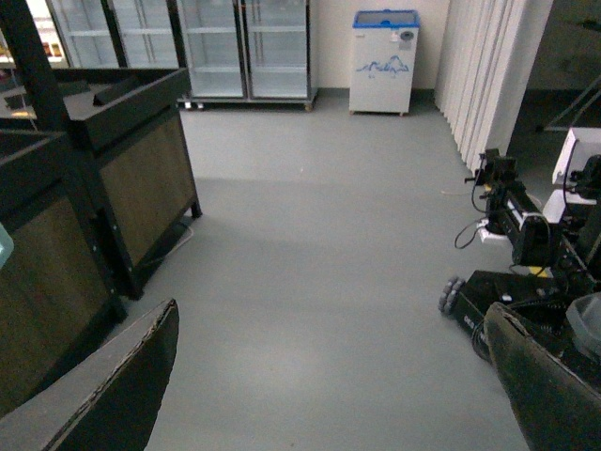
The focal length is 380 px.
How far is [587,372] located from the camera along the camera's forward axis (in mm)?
72

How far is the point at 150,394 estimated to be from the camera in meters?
0.09

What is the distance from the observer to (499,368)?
0.309 feet

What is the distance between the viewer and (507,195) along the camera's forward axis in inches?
42.97

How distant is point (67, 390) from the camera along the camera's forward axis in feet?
0.22

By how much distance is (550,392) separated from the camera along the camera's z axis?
0.08m

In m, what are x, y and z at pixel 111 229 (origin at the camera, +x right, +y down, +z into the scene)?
(-0.583, -0.001, 1.145)

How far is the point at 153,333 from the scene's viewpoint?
84 mm

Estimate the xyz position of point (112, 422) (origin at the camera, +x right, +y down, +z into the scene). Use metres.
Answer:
(-0.036, 0.037, 0.071)

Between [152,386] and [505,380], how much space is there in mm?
85

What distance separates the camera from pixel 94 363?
0.07 meters

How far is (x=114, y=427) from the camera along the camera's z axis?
0.07m

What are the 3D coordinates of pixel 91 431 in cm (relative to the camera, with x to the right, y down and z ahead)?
(-3.7, 3.6, 6.6)
